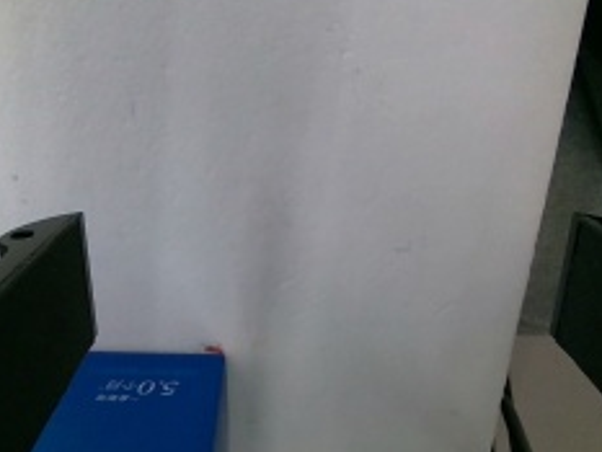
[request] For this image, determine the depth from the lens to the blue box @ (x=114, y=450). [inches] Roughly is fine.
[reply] 8 in
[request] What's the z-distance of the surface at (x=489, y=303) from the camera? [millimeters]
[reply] 275 mm
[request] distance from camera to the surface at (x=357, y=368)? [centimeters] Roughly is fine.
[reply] 28 cm
